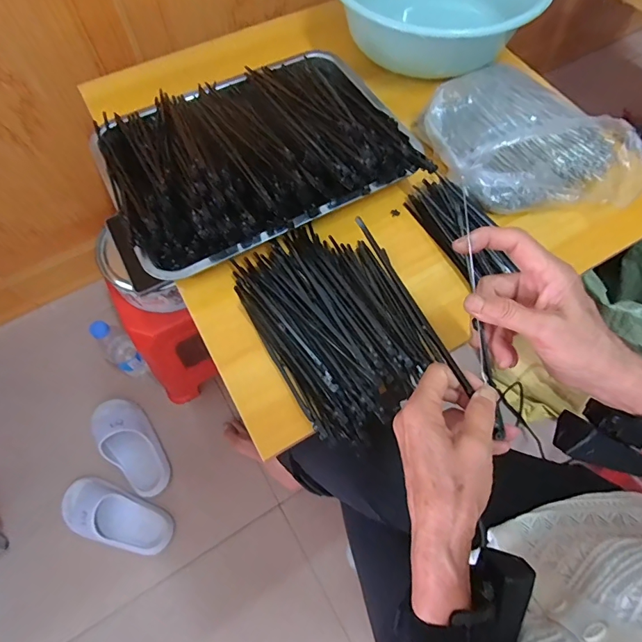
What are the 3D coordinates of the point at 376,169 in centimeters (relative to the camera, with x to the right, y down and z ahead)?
(6.2, -16.9, 45.6)

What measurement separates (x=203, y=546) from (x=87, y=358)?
1.743 ft

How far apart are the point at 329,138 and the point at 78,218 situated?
26.09 inches

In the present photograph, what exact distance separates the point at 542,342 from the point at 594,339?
0.031 metres

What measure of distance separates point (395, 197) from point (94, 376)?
0.882m

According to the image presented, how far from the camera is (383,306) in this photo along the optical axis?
42.5 cm

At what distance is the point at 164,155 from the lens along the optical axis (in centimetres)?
45.0

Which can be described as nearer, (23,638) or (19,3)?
(19,3)

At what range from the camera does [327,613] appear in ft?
2.501

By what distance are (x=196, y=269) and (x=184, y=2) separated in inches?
19.61

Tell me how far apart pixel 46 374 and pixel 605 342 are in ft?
3.681

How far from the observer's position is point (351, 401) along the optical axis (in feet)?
1.220

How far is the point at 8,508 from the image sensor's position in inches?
33.47

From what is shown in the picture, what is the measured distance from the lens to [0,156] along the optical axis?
690 mm

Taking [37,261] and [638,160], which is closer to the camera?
[638,160]

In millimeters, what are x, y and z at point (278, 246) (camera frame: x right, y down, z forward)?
(-46, -82, 451)

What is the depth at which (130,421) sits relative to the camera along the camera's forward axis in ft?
2.819

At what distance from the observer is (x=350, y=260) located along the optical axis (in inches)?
17.98

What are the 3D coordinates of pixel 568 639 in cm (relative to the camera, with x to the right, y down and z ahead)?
(15.6, 20.1, 25.8)

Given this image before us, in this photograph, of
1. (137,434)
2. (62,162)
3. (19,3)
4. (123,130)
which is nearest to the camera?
(123,130)

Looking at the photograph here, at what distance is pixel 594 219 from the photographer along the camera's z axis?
19.30 inches

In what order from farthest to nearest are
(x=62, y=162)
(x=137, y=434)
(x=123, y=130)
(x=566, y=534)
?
(x=137, y=434), (x=62, y=162), (x=123, y=130), (x=566, y=534)

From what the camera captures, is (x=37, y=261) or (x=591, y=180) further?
(x=37, y=261)
